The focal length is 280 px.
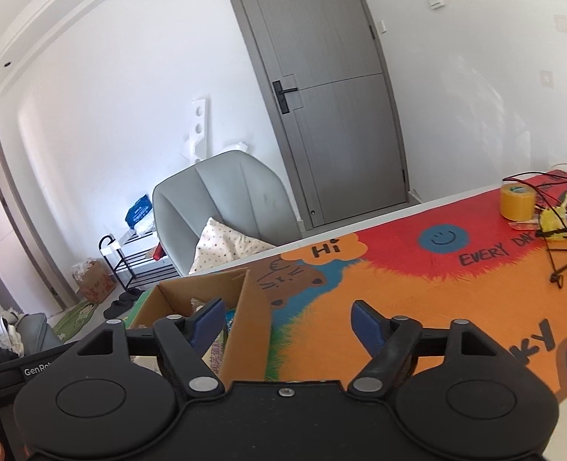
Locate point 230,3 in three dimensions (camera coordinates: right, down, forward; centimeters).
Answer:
(-35.6, -150.3, 137.6)

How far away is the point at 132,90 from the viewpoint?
5.261 ft

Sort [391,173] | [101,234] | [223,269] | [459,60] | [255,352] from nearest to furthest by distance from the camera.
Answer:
1. [255,352]
2. [223,269]
3. [459,60]
4. [391,173]
5. [101,234]

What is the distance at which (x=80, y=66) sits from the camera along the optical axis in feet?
4.764

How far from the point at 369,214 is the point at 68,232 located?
8.866 ft

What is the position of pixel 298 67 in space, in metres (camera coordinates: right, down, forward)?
(0.094, -1.059, 1.604)

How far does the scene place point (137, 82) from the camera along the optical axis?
1.582m

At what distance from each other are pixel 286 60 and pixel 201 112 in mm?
653

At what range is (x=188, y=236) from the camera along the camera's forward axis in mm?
878

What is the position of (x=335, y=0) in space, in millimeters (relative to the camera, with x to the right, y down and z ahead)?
(337, -1537, 1375)

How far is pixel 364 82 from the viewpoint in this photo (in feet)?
5.410

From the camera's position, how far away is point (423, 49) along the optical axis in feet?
3.446

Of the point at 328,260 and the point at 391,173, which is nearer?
the point at 328,260

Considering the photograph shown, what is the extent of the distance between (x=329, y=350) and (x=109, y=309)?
2.133 meters

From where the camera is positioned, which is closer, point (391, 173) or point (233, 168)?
point (233, 168)

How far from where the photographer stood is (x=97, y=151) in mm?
1785

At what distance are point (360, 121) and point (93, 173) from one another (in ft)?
6.886

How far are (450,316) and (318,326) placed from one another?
17.8cm

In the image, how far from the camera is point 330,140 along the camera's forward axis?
183.2cm

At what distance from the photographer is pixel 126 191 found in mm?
1946

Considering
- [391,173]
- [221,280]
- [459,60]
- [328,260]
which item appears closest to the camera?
[221,280]

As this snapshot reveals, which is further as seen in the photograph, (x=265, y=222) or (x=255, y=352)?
(x=265, y=222)

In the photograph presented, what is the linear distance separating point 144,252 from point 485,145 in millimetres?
2391
